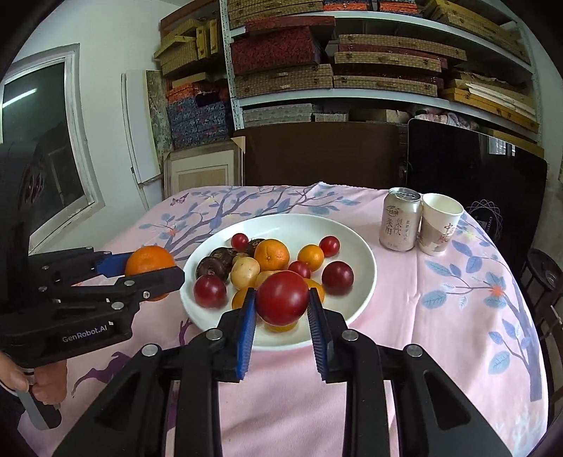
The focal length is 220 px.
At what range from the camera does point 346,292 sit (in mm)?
249

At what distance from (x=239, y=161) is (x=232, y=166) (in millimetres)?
56

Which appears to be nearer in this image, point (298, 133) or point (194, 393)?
point (194, 393)

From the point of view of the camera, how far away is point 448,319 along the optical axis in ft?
0.618

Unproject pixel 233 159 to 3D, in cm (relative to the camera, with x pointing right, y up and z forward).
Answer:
(-27.3, 44.5, 112.7)

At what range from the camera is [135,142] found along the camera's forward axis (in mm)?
1084

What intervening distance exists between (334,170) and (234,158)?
0.545 m

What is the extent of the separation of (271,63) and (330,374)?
1.139m

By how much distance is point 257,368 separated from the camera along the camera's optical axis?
0.187 m

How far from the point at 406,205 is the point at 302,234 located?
17.3cm

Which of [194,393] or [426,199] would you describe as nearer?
[194,393]

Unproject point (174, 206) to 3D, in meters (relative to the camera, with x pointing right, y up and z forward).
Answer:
(-0.312, 0.095, 0.565)

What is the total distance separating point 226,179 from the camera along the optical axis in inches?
46.26

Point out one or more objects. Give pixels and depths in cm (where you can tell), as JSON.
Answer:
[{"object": "can", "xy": [400, 220], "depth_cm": 28.3}, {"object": "black panel", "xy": [475, 168]}, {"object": "dark brown panel", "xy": [317, 155], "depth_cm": 102.6}, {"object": "paper cup", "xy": [437, 229], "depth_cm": 25.8}, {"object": "red tomato", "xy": [283, 297], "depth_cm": 11.0}]

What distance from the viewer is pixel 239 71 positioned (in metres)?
0.845

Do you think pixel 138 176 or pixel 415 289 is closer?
pixel 415 289

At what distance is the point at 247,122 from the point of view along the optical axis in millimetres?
1105

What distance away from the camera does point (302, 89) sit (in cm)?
88.1
